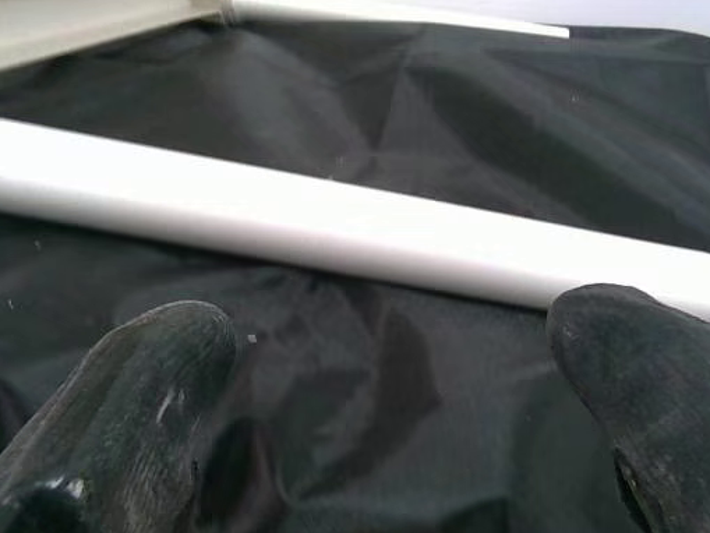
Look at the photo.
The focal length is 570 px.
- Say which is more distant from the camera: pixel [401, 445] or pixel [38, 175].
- pixel [38, 175]
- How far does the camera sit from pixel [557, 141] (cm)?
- 26.6 centimeters
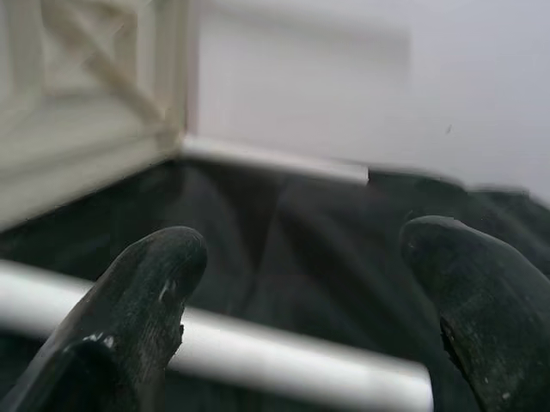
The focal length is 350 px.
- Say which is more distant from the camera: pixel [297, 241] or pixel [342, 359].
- pixel [297, 241]
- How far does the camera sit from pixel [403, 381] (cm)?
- 19.4 centimeters
